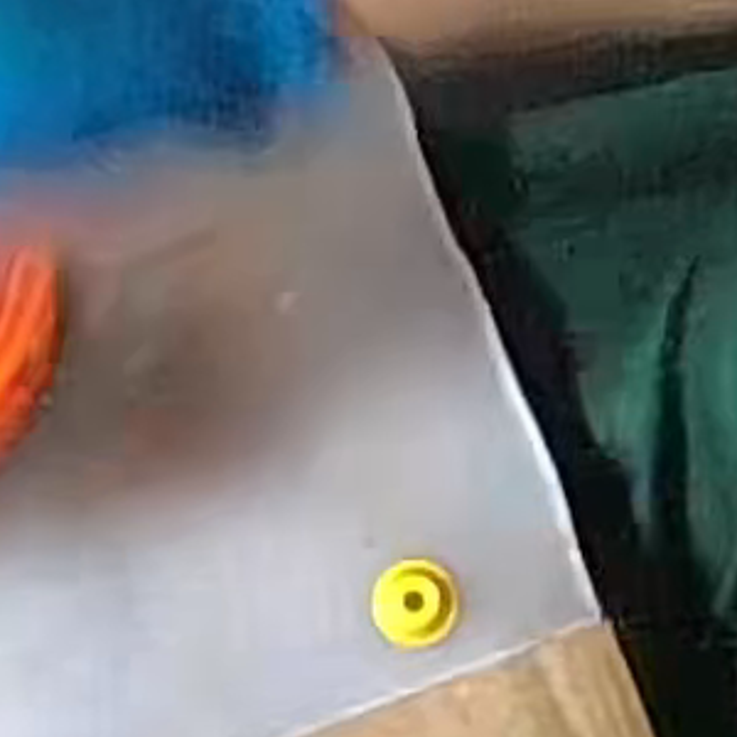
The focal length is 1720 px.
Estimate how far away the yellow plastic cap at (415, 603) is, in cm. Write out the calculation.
Edge pixels: (415, 557), (415, 649)
Real size ≈ 2.7 cm
Size in the image = 649 - 557 = 92 px
Distance = focal length · real size / size in the image = 1720 · 2.7 / 92 = 50.5 cm
